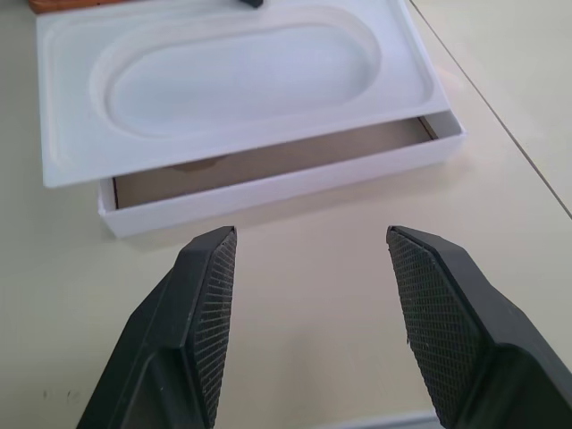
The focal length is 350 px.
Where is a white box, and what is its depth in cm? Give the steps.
Pixel: (295, 179)
Opposite edges: (42, 131), (436, 76)
Size in pixels = √((436 − 42)² + (131 − 76)²) = 398 px
Real size ≈ 18.7 cm
Depth = focal length × real size / size in pixels = 350 × 18.7 / 398 = 16.4 cm
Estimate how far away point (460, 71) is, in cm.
24.3
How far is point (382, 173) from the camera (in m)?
0.188
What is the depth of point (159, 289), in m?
0.067
